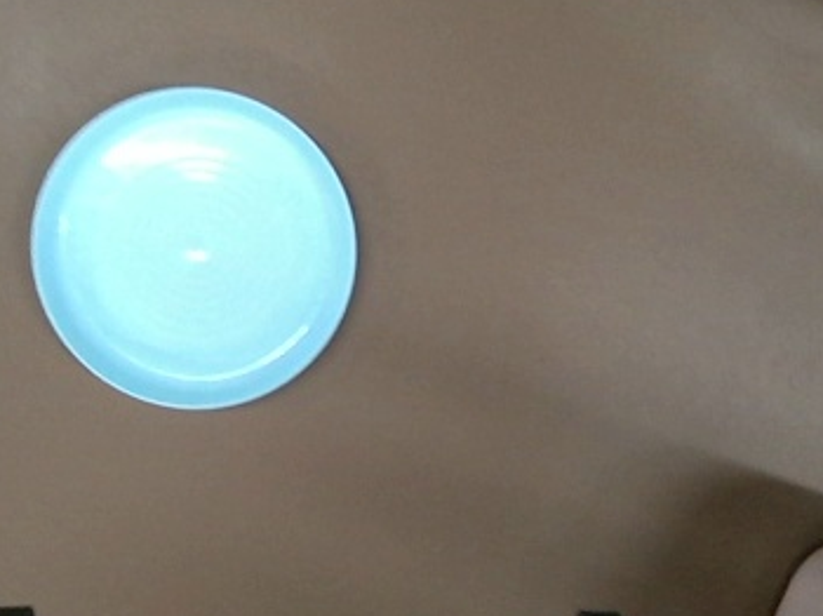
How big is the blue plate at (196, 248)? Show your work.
Real span ≈ 18.7 cm
Opposite edges: (31, 248), (356, 248)
Apparent span = 356 − 31 = 325 px
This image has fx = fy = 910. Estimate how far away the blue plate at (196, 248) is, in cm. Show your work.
Depth = focal length × real span / apparent span = 910 × 18.7 / 325 = 52.4 cm
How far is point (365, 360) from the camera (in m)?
0.558
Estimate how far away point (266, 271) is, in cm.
54.2
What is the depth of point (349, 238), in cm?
53.6
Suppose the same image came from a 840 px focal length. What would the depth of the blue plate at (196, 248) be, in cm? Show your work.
Depth = focal length × real span / apparent span = 840 × 18.7 / 325 = 48.3 cm
